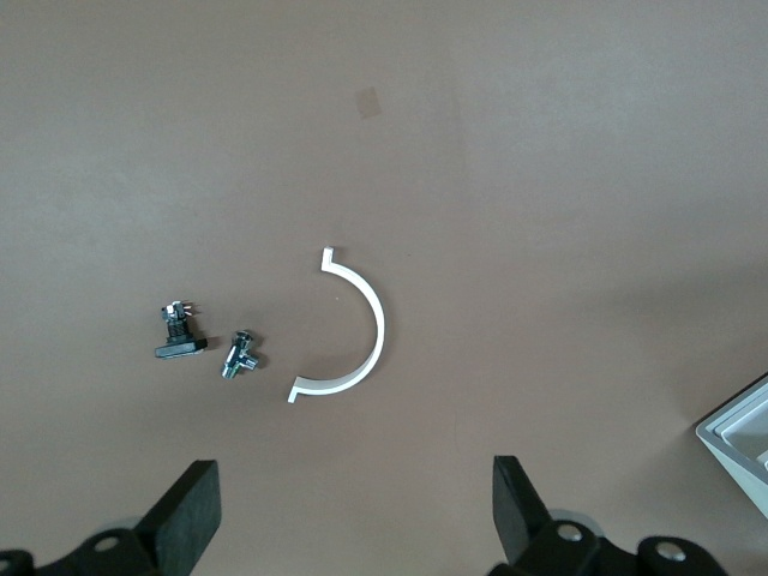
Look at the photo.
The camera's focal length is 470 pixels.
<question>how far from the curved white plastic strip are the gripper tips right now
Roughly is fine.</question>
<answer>About 41 cm.</answer>
